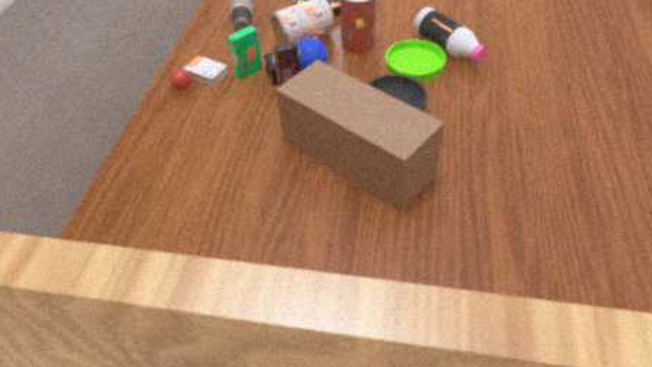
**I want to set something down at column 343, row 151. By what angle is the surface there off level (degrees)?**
Around 90 degrees

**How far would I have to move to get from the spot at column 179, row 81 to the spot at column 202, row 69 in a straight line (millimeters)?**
Around 58 millimeters

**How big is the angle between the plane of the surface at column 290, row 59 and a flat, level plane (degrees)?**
Around 90 degrees

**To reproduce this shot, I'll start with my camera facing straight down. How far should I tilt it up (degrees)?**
Around 41 degrees

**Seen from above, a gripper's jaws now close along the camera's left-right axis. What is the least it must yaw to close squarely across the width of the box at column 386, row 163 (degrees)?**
Around 46 degrees

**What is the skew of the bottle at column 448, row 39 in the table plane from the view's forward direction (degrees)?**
Around 33 degrees

